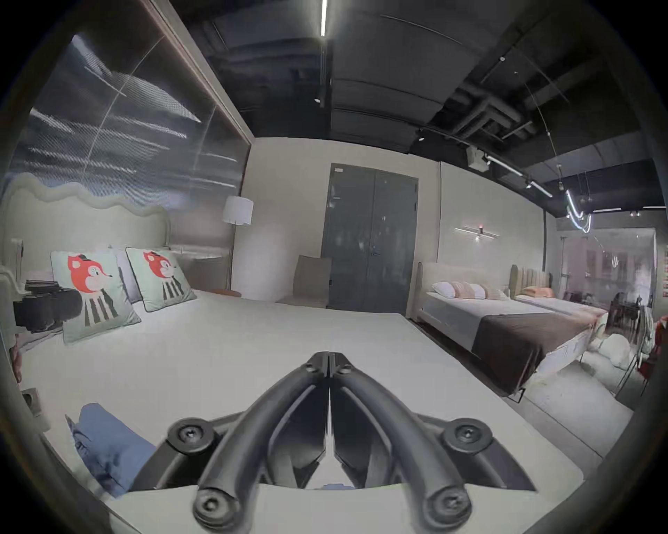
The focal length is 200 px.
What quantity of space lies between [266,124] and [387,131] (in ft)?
6.719

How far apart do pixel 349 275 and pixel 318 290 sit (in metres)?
1.036

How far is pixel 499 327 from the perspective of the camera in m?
1.204

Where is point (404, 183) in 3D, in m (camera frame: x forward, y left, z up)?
(2.910, -1.152, 1.376)

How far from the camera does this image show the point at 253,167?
9.029 ft

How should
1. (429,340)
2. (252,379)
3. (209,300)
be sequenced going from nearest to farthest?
(252,379)
(429,340)
(209,300)

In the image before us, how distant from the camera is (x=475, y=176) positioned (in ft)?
9.636

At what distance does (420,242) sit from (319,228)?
161.4cm

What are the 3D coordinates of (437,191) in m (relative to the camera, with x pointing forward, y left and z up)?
(2.948, -1.785, 1.316)

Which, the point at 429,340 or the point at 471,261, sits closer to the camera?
the point at 429,340

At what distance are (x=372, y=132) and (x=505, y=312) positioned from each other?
9.642 feet

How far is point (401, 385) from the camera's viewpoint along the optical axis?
0.525m

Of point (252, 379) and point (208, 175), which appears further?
point (208, 175)

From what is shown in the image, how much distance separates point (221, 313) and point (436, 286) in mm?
2719

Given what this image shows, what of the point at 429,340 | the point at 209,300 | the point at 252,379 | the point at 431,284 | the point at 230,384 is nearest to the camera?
the point at 230,384

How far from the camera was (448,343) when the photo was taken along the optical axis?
1.993m

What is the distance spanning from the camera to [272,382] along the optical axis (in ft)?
1.592

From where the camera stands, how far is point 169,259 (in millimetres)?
994

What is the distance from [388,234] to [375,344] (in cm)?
237.9

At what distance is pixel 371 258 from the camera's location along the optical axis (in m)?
2.962

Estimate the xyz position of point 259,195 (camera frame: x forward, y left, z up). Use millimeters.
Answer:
(2780, 1143, 1117)

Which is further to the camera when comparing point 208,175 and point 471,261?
point 471,261

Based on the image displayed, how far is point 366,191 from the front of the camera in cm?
288.4
